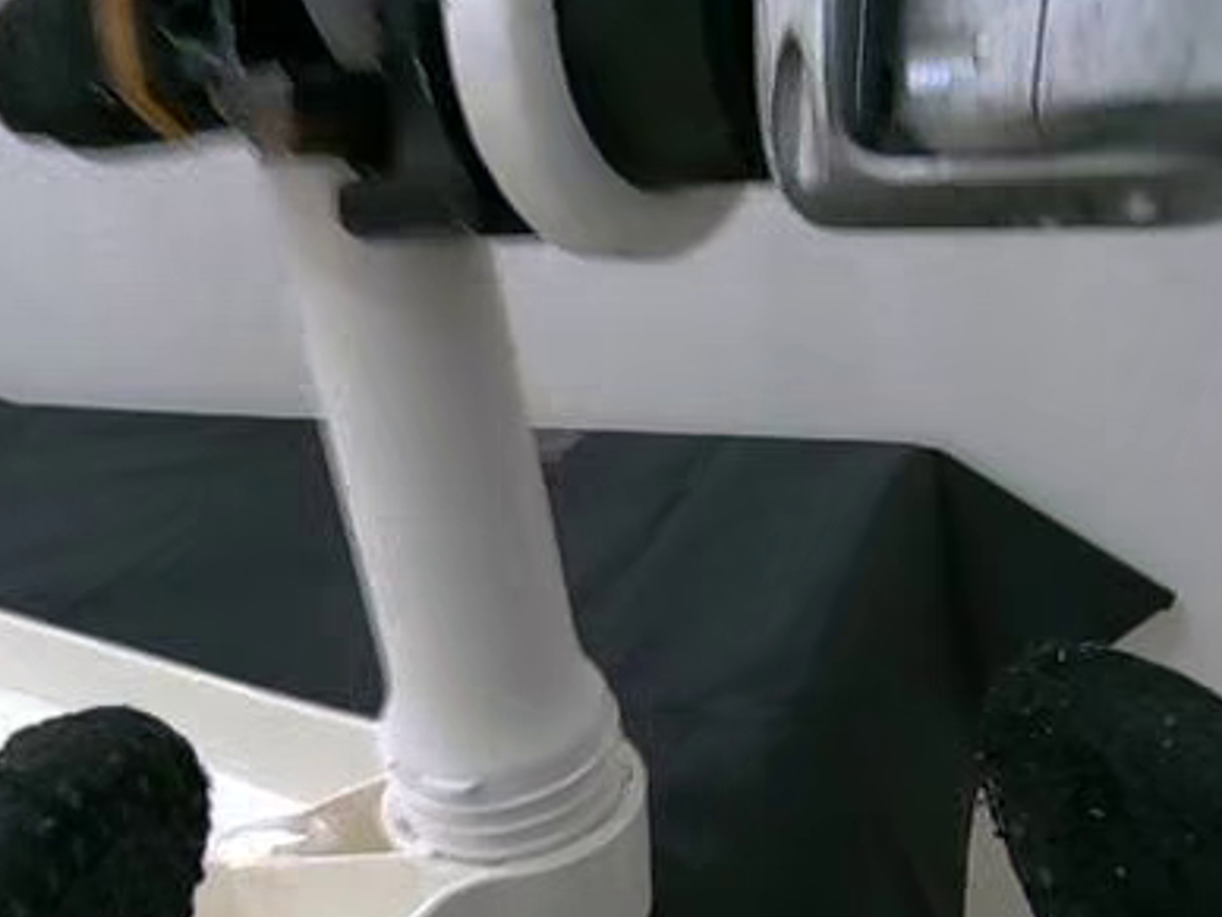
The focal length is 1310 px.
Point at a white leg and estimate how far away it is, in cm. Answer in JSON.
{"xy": [496, 723], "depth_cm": 25.1}
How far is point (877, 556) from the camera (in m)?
0.423
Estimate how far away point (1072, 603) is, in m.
0.460
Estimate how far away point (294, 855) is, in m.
0.275
